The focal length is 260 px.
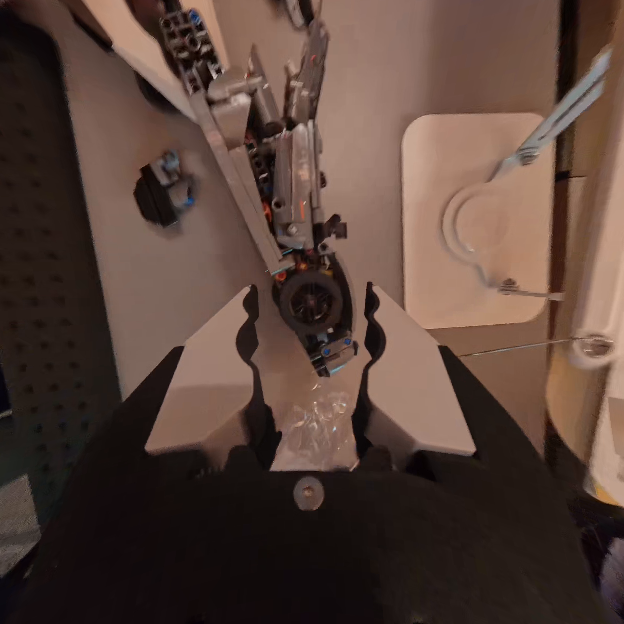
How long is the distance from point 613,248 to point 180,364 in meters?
0.189

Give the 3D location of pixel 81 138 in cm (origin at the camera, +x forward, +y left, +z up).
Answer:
(25.4, 22.4, 16.8)

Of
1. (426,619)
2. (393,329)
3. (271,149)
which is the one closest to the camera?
(426,619)

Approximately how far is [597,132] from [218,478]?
8.99 inches

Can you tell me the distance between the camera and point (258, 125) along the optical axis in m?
0.155

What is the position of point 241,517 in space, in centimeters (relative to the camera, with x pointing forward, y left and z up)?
(4.6, 1.2, -3.6)

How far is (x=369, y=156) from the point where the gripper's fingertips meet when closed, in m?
0.205

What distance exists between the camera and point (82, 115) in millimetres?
252

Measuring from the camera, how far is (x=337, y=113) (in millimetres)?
270

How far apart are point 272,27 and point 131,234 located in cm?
24.7

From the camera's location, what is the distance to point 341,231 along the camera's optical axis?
18.0cm

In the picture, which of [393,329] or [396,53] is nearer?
[393,329]

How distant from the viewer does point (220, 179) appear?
0.884ft

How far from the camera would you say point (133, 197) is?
0.265m

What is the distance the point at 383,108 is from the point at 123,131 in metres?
0.262

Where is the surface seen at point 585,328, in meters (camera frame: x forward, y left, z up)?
(0.127, -0.133, -0.008)

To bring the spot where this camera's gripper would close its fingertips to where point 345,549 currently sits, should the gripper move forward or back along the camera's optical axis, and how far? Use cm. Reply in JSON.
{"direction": "back", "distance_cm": 11.0}

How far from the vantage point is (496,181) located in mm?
284

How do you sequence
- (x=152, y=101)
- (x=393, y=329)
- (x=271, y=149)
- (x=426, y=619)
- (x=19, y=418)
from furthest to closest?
1. (x=19, y=418)
2. (x=152, y=101)
3. (x=271, y=149)
4. (x=393, y=329)
5. (x=426, y=619)

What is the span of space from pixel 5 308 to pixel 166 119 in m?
0.239

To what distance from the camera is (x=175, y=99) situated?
18.4 centimetres

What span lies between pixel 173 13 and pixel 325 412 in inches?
13.33

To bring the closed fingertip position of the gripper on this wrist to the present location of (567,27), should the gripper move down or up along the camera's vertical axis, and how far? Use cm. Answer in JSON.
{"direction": "up", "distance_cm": 28.7}

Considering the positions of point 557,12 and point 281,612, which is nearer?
point 281,612

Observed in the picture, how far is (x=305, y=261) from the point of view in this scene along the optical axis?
0.176 m

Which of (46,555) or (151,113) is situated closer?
(46,555)

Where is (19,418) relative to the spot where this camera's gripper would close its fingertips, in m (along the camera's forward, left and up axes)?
(0.110, 0.293, -0.121)
